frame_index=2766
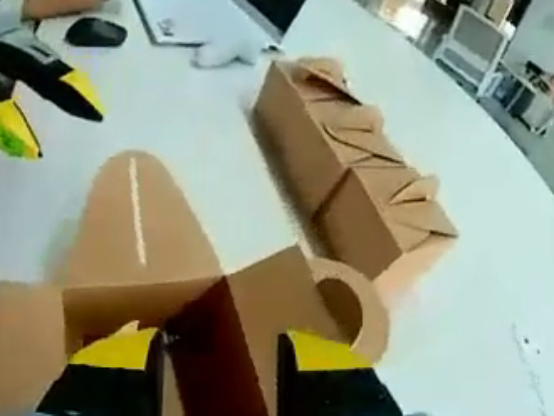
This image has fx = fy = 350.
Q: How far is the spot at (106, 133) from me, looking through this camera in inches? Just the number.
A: 14
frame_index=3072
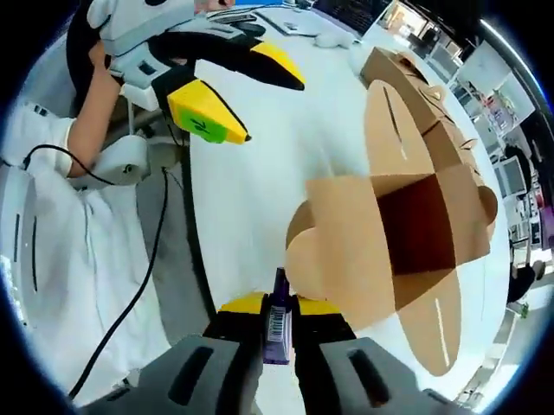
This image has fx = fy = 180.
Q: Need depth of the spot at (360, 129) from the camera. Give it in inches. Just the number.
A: 9
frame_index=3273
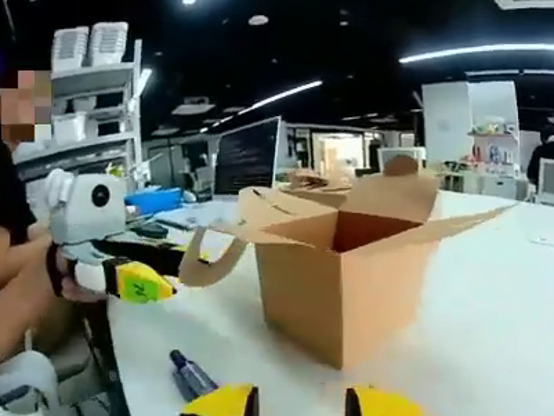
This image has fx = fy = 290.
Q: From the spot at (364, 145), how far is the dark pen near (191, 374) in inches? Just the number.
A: 225
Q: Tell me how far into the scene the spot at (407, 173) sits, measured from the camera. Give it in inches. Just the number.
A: 10
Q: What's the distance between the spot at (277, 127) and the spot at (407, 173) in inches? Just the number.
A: 24
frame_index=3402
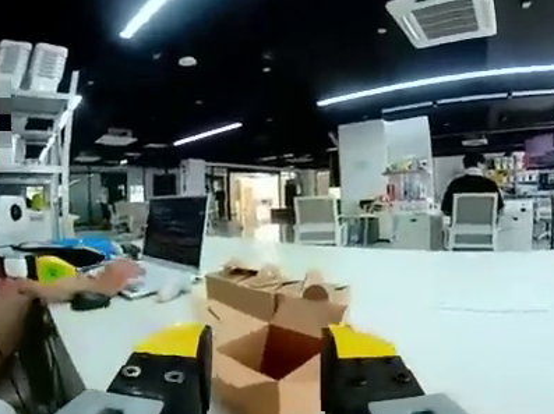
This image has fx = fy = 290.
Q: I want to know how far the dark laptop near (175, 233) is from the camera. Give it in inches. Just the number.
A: 37
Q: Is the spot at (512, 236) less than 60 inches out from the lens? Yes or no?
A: No
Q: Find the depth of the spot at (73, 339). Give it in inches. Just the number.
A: 16
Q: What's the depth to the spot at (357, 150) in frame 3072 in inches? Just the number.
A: 9
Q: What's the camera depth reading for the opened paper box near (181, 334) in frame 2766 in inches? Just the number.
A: 10
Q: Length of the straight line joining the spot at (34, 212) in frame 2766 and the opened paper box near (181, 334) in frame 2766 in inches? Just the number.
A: 7
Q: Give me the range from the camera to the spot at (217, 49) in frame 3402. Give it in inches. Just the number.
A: 117
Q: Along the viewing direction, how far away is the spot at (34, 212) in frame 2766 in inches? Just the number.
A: 10
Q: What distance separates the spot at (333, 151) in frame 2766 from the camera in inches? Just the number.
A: 13
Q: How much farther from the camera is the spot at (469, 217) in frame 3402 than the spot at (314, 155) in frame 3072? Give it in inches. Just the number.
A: 83
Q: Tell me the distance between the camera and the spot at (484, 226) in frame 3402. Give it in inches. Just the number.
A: 88
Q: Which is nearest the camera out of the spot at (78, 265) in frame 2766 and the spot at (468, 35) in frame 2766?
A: spot at (78, 265) in frame 2766
